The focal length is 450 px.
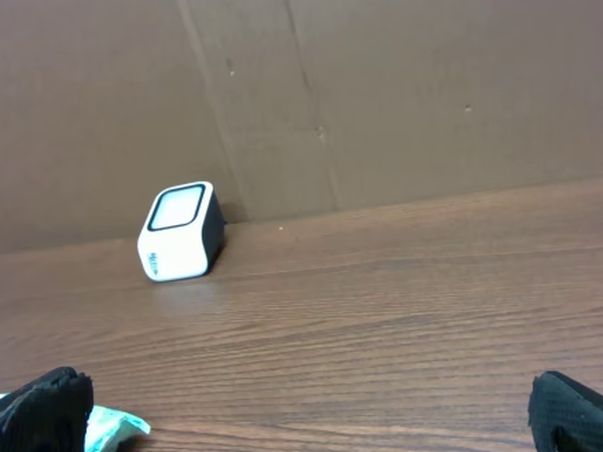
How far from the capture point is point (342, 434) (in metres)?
0.304

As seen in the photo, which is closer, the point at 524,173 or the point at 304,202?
the point at 524,173

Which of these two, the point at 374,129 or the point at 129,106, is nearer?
the point at 374,129

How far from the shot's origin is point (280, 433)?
0.318m

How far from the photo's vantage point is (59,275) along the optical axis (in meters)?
0.704

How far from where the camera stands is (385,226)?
57.3cm

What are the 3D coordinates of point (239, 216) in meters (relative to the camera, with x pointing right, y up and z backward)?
(-0.097, 0.015, -0.716)

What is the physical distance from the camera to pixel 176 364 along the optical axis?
423 mm

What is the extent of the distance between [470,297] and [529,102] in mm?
277

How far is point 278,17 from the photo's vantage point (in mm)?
555

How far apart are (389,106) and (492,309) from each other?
30.3cm

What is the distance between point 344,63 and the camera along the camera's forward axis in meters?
0.562

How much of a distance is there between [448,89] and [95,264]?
0.577m

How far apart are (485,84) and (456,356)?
34.7 cm

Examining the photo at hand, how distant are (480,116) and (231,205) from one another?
1.263 feet

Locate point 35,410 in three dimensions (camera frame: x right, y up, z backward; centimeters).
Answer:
(-4.6, -3.2, -7.9)

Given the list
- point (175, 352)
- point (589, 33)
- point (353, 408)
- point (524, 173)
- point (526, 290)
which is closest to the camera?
point (353, 408)

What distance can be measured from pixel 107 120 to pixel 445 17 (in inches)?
20.01

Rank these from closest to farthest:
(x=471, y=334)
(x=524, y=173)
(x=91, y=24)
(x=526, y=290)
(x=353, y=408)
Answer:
(x=353, y=408), (x=471, y=334), (x=526, y=290), (x=524, y=173), (x=91, y=24)

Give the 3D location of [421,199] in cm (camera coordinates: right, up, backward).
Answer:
(16.9, 3.7, -62.0)

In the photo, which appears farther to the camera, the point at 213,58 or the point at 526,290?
the point at 213,58

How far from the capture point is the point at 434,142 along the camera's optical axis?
57.7 cm

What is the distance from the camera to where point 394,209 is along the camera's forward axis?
0.614m
